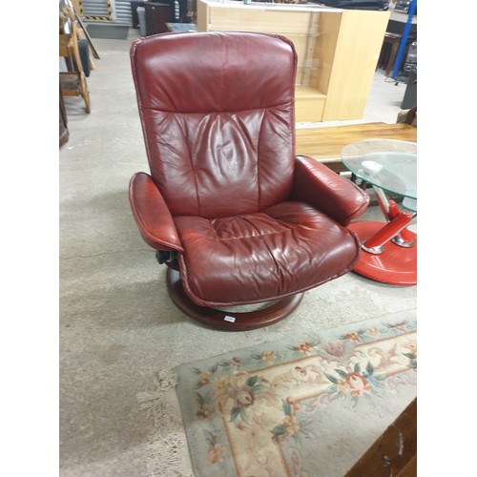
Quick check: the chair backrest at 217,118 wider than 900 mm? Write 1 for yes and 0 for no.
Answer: 0
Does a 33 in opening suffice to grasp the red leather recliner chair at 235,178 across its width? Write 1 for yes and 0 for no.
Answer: 1
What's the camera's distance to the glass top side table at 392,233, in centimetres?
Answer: 169.2 cm
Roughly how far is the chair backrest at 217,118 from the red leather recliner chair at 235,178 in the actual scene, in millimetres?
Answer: 215 mm
